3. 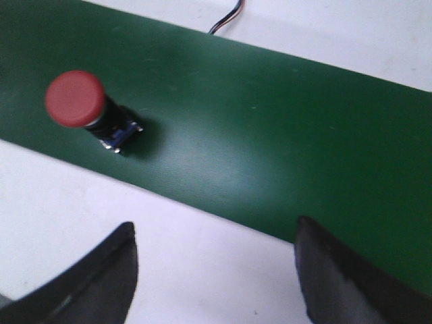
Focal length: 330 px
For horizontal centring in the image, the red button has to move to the right.
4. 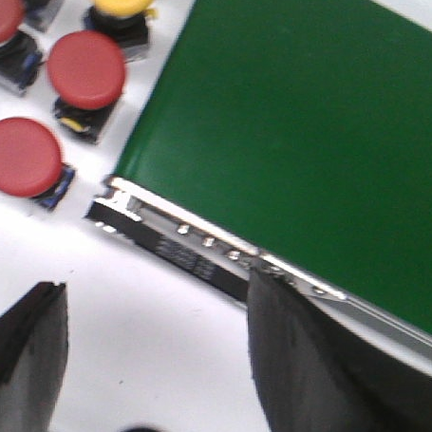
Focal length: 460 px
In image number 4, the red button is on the left.
